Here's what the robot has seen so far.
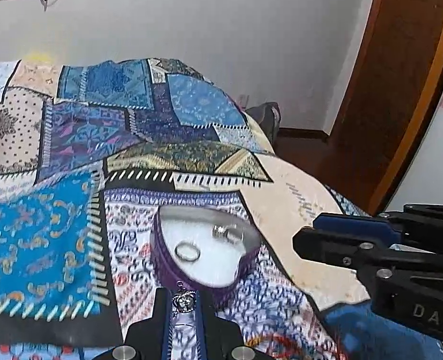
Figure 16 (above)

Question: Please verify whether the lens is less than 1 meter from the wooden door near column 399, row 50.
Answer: No

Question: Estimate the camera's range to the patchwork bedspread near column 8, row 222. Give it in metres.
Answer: 0.242 meters

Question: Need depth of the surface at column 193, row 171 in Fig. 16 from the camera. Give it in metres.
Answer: 0.381 meters

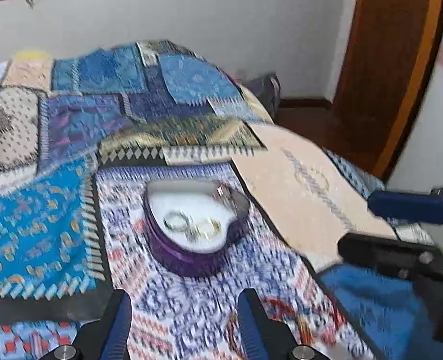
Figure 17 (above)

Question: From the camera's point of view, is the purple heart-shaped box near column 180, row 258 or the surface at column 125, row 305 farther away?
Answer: The purple heart-shaped box near column 180, row 258

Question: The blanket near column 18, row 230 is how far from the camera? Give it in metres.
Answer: 0.245 meters

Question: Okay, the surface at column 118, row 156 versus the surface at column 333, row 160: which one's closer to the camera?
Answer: The surface at column 118, row 156

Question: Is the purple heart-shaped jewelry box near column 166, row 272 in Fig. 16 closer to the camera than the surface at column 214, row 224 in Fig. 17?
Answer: Yes

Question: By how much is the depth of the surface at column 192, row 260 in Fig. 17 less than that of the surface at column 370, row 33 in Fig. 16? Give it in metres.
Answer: 1.557 meters

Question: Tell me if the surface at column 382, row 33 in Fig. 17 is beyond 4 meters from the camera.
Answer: No

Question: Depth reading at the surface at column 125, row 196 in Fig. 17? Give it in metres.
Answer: 0.298 meters

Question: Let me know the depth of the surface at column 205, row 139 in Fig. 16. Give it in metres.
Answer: 0.705 meters

